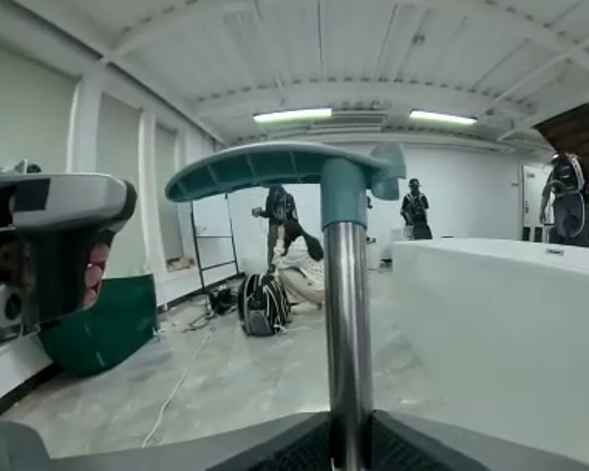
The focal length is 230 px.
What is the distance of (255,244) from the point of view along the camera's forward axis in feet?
16.57

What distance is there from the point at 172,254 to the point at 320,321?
277.7 cm

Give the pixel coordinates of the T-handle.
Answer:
(285, 169)

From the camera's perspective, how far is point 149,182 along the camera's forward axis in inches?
117.94

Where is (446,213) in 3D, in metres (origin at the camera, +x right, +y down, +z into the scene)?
(3.192, -0.615, 4.434)

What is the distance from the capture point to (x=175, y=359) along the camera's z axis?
1397 millimetres

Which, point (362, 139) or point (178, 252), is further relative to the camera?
point (362, 139)

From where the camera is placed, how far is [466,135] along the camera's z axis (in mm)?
4108

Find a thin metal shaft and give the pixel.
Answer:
[347,334]

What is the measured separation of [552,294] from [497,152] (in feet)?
19.93

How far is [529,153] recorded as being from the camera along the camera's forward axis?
158.40 inches

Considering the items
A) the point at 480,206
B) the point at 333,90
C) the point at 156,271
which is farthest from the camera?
the point at 480,206

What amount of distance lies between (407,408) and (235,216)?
490.6 cm

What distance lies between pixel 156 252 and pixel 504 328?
3474 mm

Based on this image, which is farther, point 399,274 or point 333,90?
point 333,90

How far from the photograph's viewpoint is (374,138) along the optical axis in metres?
4.36

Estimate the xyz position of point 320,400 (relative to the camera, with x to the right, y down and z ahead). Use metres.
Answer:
(0.079, 0.657, 0.783)

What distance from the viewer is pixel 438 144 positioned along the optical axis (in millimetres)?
4350

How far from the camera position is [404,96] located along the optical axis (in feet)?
10.52
